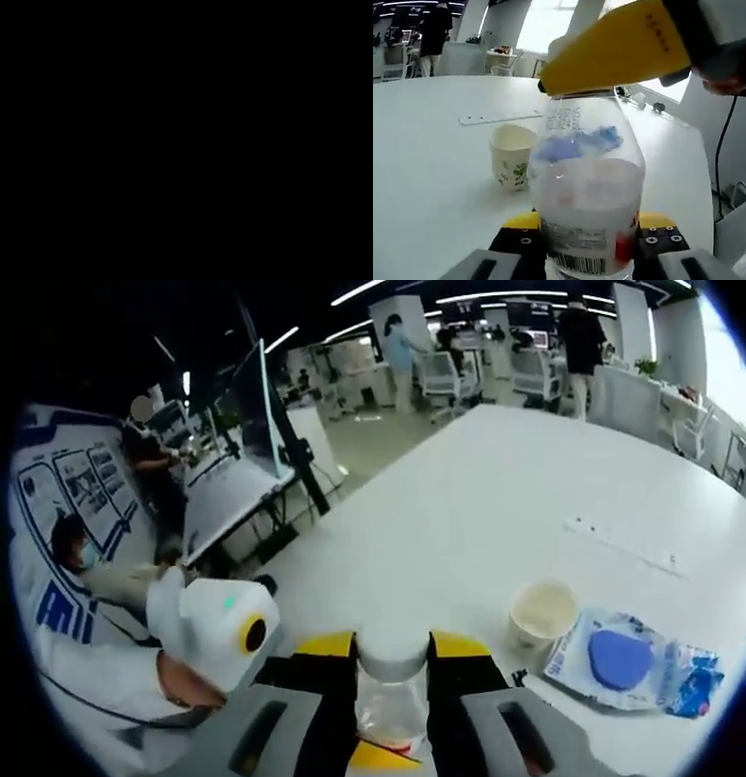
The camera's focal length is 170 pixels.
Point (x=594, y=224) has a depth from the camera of 69mm.
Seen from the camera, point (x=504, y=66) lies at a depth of 2821mm.
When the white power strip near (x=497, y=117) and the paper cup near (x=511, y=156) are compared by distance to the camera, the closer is the paper cup.
